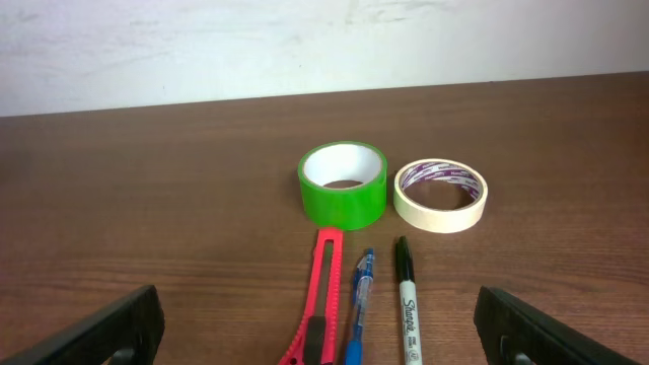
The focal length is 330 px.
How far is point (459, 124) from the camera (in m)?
0.473
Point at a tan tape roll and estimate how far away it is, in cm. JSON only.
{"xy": [436, 221], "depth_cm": 30.9}
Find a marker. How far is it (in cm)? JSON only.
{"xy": [404, 258], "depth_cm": 28.6}
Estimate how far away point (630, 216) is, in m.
0.310
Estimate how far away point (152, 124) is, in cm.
57.7
